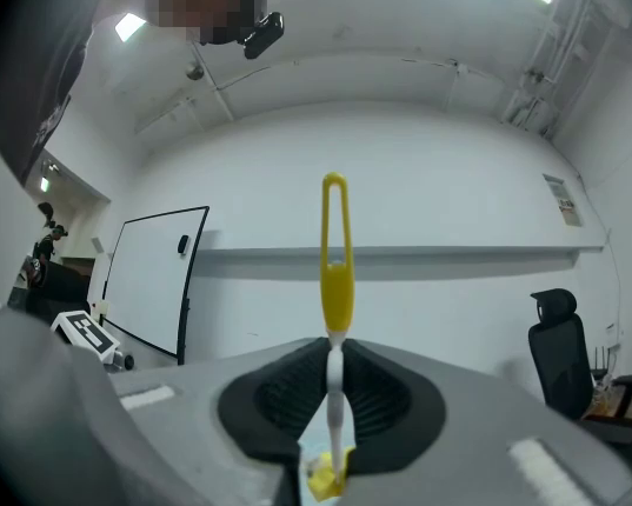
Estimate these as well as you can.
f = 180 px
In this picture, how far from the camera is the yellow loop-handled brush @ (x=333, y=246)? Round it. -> about 97 centimeters
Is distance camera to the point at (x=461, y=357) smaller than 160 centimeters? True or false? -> true
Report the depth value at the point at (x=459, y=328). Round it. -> about 80 centimeters
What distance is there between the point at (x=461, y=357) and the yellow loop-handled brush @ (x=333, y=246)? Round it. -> about 101 centimeters
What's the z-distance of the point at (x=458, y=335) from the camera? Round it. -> about 79 centimeters
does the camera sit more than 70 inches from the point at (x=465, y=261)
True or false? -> false
